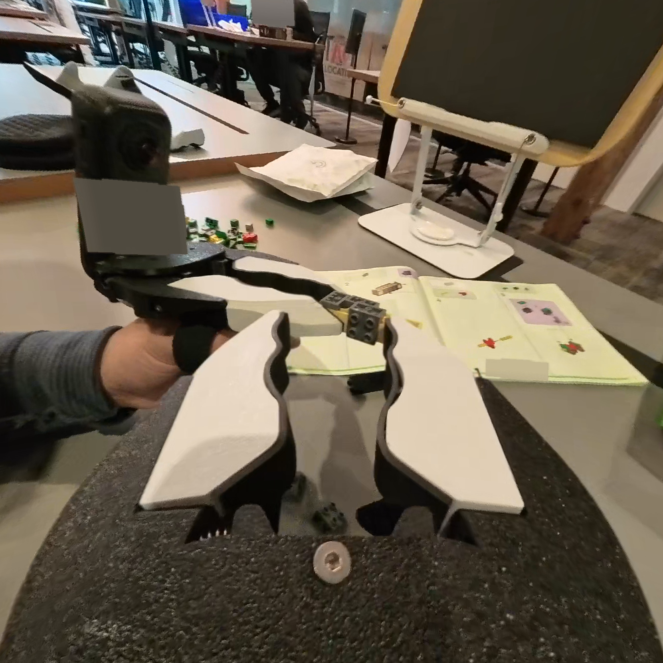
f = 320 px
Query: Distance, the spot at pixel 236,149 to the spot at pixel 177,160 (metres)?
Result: 0.141 metres
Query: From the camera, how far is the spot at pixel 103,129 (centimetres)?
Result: 16.4 centimetres
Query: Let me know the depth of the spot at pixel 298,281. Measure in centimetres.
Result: 18.8 centimetres
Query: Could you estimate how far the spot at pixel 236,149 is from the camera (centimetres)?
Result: 69.2 centimetres
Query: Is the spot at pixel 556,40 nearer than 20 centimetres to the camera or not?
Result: No
